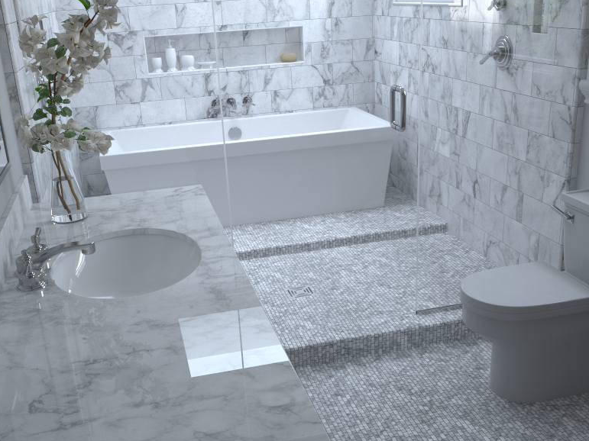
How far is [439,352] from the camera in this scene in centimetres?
302

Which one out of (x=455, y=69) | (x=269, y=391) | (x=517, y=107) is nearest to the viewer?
(x=269, y=391)

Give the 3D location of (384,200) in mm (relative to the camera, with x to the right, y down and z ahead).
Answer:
(822, -184, 6209)

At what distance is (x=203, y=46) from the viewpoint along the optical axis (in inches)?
259

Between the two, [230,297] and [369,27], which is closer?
[230,297]

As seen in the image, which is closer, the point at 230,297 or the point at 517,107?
the point at 230,297

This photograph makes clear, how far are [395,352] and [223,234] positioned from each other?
132cm

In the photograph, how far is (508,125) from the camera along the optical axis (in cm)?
556

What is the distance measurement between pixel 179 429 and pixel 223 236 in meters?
0.94

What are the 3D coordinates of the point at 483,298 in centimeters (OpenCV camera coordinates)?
(69, 29, 249)

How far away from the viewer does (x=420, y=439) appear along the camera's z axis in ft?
8.02

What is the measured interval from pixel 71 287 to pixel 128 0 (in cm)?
522

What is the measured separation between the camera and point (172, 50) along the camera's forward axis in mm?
6505

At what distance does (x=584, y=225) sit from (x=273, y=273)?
2.80 m

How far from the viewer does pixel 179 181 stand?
569 cm

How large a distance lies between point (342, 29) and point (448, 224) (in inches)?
88.7

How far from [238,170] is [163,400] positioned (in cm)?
454

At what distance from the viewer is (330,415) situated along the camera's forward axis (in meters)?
2.61

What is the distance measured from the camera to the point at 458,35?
594cm

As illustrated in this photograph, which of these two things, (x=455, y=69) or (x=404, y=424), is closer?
(x=404, y=424)

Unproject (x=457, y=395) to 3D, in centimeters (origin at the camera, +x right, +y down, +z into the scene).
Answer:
(65, 70, 270)

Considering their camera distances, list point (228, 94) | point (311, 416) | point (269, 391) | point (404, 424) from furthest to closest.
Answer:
1. point (228, 94)
2. point (404, 424)
3. point (269, 391)
4. point (311, 416)

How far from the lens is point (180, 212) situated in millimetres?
2273
